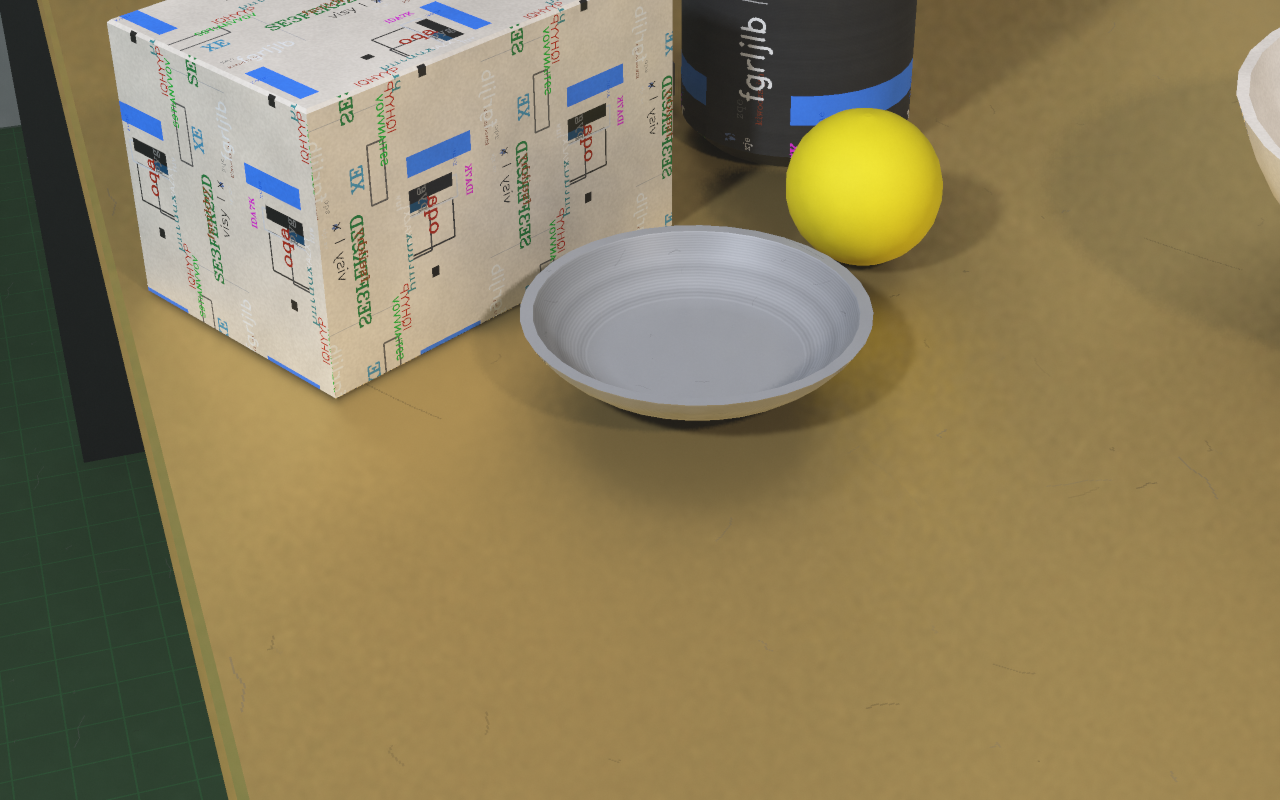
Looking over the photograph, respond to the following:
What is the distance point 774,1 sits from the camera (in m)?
0.549

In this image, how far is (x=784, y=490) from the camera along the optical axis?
45.1 cm

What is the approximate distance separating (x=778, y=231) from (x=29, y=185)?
6.149ft

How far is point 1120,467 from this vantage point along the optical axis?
0.458 meters

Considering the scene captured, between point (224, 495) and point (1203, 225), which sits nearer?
point (224, 495)

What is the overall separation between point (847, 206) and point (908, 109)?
0.303ft

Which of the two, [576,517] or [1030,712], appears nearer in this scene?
[1030,712]

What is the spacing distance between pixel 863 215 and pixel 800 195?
1.8 centimetres

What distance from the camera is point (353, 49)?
0.469m

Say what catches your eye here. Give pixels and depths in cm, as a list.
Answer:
- box [384,161]: 46.5 cm

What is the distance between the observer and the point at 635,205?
1.762ft

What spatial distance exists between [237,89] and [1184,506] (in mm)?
225

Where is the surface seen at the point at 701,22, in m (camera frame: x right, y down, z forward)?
(0.017, -0.103, 0.568)

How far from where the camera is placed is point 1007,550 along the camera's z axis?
433 millimetres

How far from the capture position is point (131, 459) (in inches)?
72.09

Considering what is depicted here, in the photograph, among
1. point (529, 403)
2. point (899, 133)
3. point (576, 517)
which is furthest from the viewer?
point (899, 133)

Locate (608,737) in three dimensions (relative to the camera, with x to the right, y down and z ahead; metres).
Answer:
(-0.006, 0.063, 0.386)

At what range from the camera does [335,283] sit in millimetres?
468
